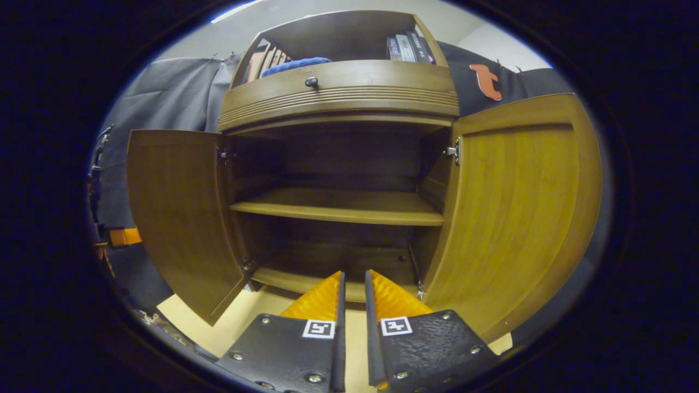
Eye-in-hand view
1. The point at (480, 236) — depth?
19.2 centimeters
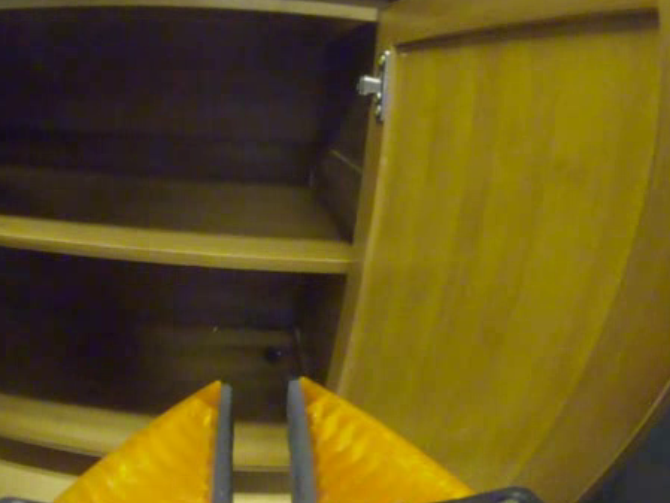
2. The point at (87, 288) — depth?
68.2 centimeters
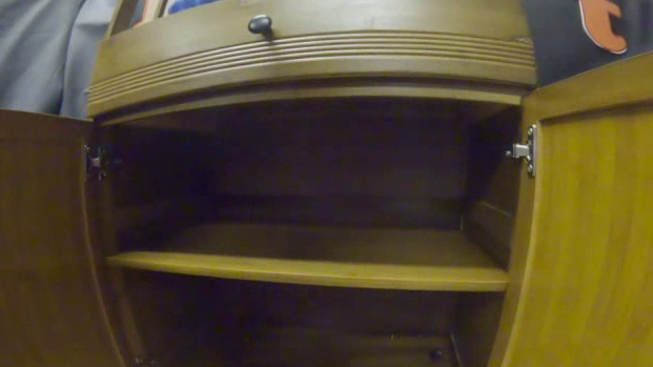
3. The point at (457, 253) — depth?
41.9 centimeters
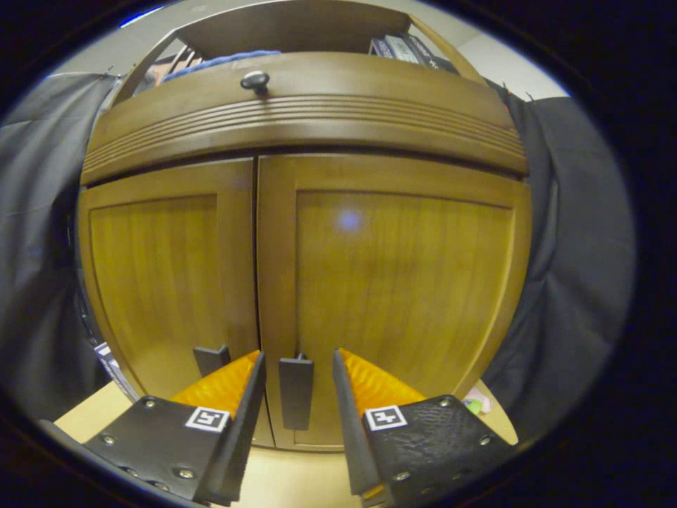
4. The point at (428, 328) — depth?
19.4 centimeters
